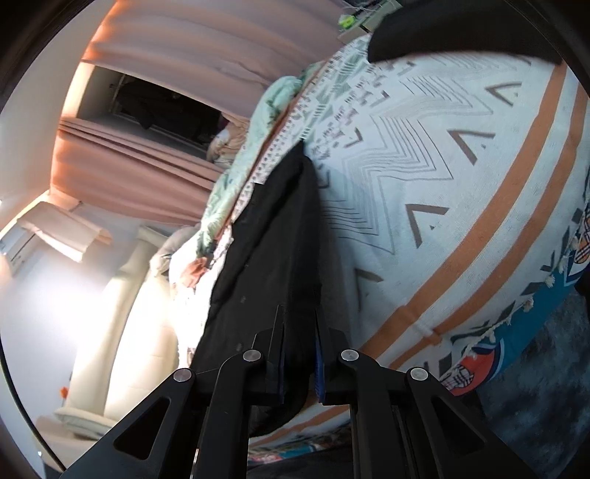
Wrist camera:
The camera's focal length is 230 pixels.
Query: Depth reading at the surface at (483, 286)? A rough figure will do.
Result: The surface at (483, 286) has a depth from the camera of 11 cm.
Query: What's the distance to the surface at (151, 292) from the camera position? A rough figure will do.
Result: The z-distance from the camera to the surface at (151, 292) is 143 cm.
Query: Camera-wise, the surface at (356, 132) or the surface at (150, 273), which is closer?
Result: Comparing the surface at (356, 132) with the surface at (150, 273), the nearer to the camera is the surface at (356, 132).
